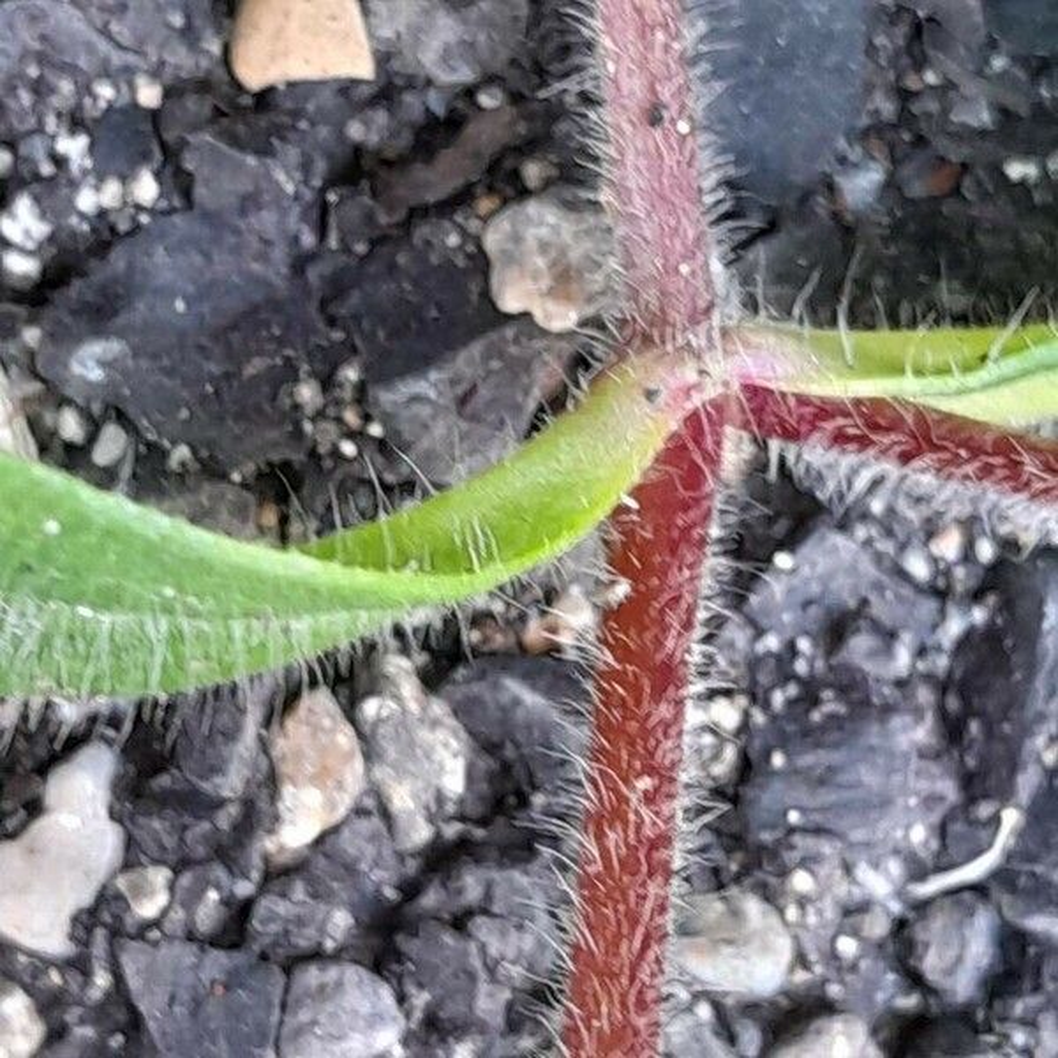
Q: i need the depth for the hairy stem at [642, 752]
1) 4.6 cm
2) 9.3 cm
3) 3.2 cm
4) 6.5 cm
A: 4
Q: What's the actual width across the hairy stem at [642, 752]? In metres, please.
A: 0.002 m
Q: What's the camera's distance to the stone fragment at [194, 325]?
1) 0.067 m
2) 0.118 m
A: 1
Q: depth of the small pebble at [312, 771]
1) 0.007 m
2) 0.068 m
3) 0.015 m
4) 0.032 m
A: 2
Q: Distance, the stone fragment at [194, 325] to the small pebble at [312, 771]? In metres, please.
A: 0.012 m
